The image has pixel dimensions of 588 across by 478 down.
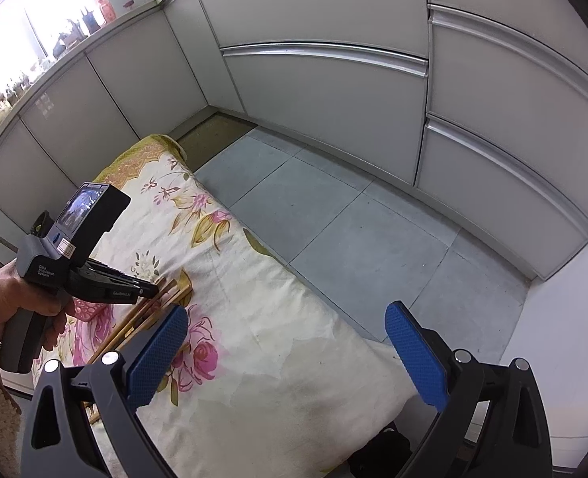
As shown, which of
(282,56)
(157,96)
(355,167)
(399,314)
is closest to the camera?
(399,314)

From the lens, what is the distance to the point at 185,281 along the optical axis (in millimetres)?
274

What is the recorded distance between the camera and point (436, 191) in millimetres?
505

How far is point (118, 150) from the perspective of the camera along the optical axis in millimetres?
916

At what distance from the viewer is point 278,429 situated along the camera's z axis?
16.7 cm

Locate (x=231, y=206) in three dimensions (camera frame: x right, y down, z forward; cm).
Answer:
(-20.4, -10.5, 78.3)

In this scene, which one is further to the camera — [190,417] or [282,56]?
[282,56]

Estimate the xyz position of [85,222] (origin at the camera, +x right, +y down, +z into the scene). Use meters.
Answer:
(-0.173, -0.013, 0.150)

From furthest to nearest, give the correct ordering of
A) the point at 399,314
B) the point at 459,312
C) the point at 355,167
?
the point at 355,167, the point at 459,312, the point at 399,314

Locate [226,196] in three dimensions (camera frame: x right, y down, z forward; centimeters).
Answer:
(-23.1, -14.6, 81.4)

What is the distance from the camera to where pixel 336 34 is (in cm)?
37.0

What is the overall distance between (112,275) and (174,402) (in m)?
0.147

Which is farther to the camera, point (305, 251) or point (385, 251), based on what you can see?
point (305, 251)

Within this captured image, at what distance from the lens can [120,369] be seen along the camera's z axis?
6.0 cm

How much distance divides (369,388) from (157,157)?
1.829ft

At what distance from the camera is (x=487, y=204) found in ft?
1.300

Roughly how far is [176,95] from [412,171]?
1.128 meters

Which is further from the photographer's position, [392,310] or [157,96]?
[157,96]

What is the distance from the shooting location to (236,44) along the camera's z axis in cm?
59.6

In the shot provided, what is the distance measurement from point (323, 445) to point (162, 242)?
1.064 feet

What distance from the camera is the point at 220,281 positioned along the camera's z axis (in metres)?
0.264

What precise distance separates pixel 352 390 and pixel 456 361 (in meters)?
0.140

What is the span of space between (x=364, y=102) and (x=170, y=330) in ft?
1.837
